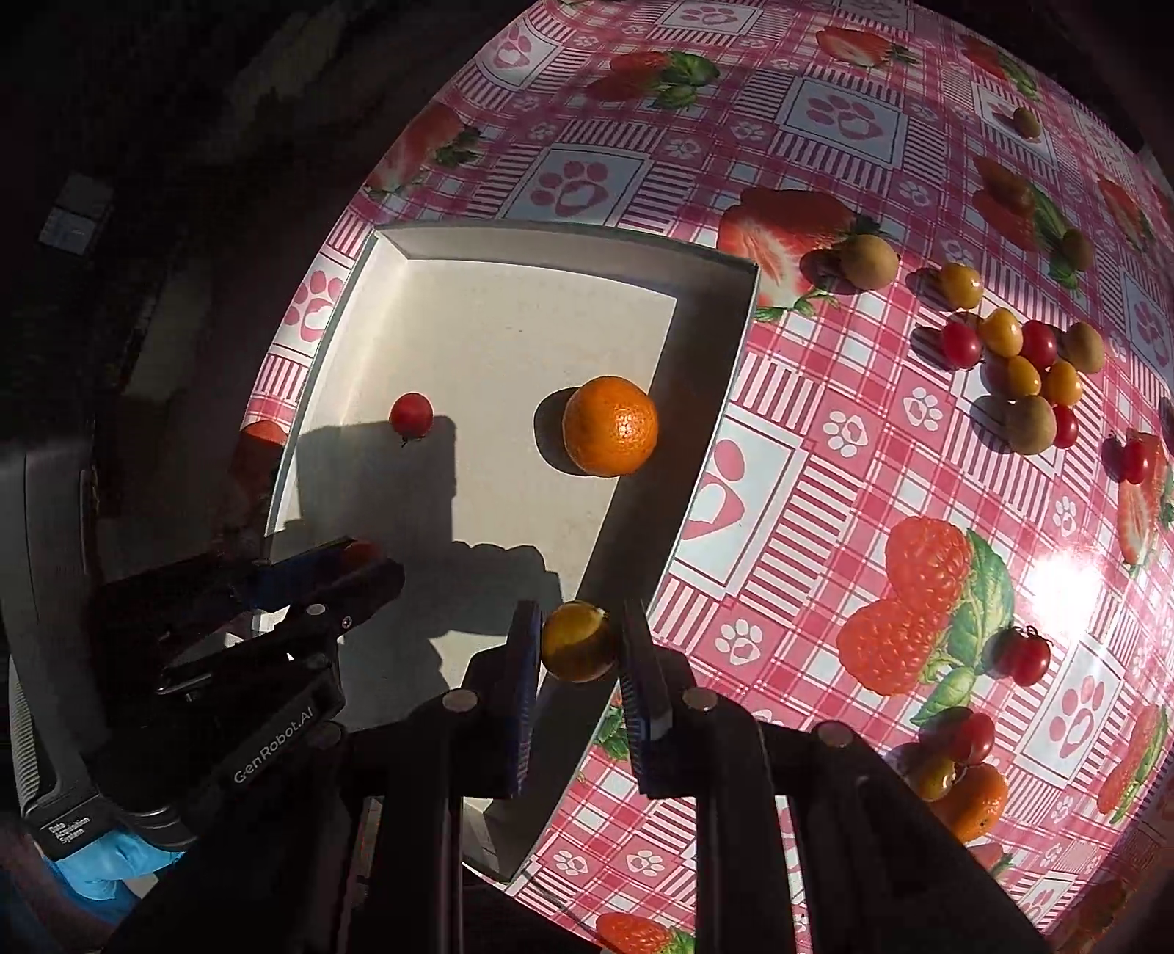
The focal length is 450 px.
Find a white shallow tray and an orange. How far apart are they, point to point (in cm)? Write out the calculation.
White shallow tray: pixel (495, 319), depth ≈ 21.4 cm
Orange: pixel (609, 419), depth ≈ 15.6 cm
Offset in the image plane ≈ 8.2 cm
Depth offset = 21.4 - 15.6 = 5.8 cm
Total distance = sqrt(offset in the image plane^2 + depth offset^2) = sqrt(8.2^2 + 5.8^2) = 10.0 cm
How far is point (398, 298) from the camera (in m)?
0.240
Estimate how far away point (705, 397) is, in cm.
17.7
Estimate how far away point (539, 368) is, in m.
0.204
